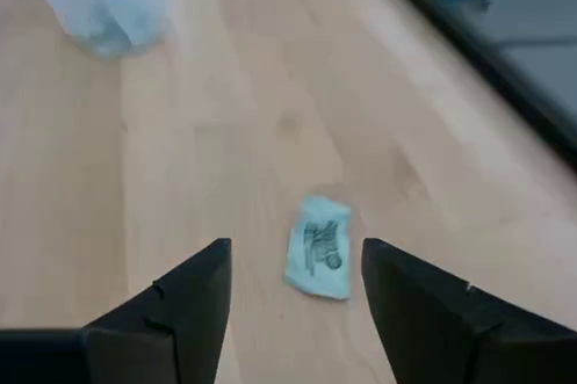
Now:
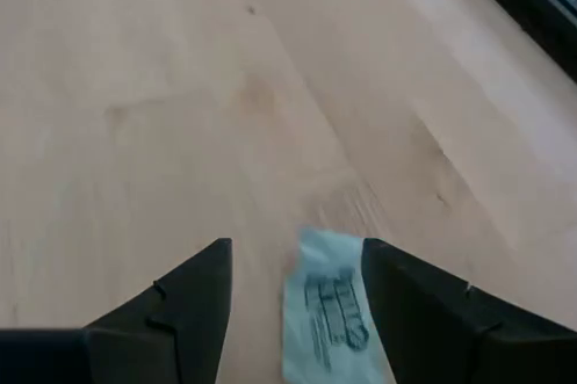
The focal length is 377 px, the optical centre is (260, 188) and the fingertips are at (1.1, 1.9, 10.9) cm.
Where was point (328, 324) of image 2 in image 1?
[316, 253]
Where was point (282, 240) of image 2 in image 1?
[294, 208]
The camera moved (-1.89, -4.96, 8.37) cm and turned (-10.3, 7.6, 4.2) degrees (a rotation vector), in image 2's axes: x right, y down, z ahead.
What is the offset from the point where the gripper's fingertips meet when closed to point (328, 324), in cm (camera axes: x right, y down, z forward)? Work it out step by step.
Match in image 1: (316, 253)
Lens distortion: small
With the camera's turn undone = (316, 253) rotated by (10.3, -7.6, -4.2) degrees = (267, 182)
Parallax in y = 182 - 324 = -142 px
Pixels from centre = 182 - 188 = -6 px
Depth = (focal length * move down - pixels from centre * move ahead) / parallax = (377 * (-4.96) - (-6) * 8.37) / (-142) = (-1869.92 - (-50.22)) / (-142) = -1819.7 / (-142) = 12.8 cm
Right of the camera = (x - centre x) * depth / focal length = (328 - 260) * 12.8 / 377 = 2.3 cm
Down from the camera = (y - centre y) * depth / focal length = (324 - 188) * 12.8 / 377 = 4.6 cm
From the fingertips = (right, down, depth) - fingertips = (2.3, 4.6, 12.8) - (1.1, 1.9, 10.9) = (1.2, 2.7, 1.9) cm
Between the fingers? no
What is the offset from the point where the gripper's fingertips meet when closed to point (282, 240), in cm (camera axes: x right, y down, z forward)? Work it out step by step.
Match in image 1: (294, 208)
Lens distortion: small
With the camera's turn undone = (294, 208) rotated by (10.3, -7.6, -4.2) degrees = (243, 139)
Parallax in y = 139 - 240 = -101 px
Pixels from centre = 139 - 188 = -49 px
Depth = (focal length * move down - pixels from centre * move ahead) / parallax = (377 * (-4.96) - (-49) * 8.37) / (-101) = (-1869.92 - (-410.13)) / (-101) = -1459.79 / (-101) = 14.5 cm
Right of the camera = (x - centre x) * depth / focal length = (282 - 260) * 14.5 / 377 = 0.8 cm
Down from the camera = (y - centre y) * depth / focal length = (240 - 188) * 14.5 / 377 = 2.0 cm
From the fingertips = (right, down, depth) - fingertips = (0.8, 2.0, 14.5) - (1.1, 1.9, 10.9) = (-0.3, 0.1, 3.6) cm
Between the fingers? no
